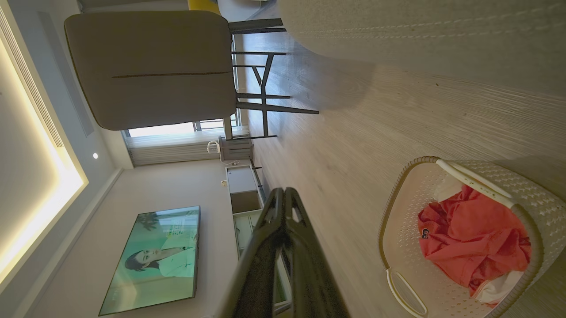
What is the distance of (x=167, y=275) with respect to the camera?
1916 mm

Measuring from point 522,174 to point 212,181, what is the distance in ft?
10.058

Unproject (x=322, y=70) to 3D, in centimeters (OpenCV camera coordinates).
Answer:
(19.1, -41.1, 103.7)

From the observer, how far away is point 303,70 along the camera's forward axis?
1270mm

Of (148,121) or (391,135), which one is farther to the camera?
(148,121)

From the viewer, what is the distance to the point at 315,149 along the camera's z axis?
3.994 ft

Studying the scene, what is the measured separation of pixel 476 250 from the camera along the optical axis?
354 mm

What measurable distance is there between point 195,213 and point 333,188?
1.977 metres

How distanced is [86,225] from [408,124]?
3349 mm

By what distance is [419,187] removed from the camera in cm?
43.3

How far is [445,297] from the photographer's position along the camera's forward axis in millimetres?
428

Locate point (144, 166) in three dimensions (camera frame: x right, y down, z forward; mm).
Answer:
(-2170, 148, 3431)

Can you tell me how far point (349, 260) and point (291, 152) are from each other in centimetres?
90.0

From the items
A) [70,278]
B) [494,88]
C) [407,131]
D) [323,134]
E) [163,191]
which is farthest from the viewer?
[163,191]

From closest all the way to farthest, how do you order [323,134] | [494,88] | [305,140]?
[494,88], [323,134], [305,140]

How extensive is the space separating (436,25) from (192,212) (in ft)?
8.974

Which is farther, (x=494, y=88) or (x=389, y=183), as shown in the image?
(x=389, y=183)

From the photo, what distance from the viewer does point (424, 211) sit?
0.468 meters

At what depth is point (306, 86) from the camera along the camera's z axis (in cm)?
126.0

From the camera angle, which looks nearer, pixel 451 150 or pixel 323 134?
pixel 451 150

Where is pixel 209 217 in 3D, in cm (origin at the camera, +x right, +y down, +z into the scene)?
(-84.4, 70.3, 252.9)

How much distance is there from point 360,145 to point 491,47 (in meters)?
0.682

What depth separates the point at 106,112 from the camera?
0.781 meters
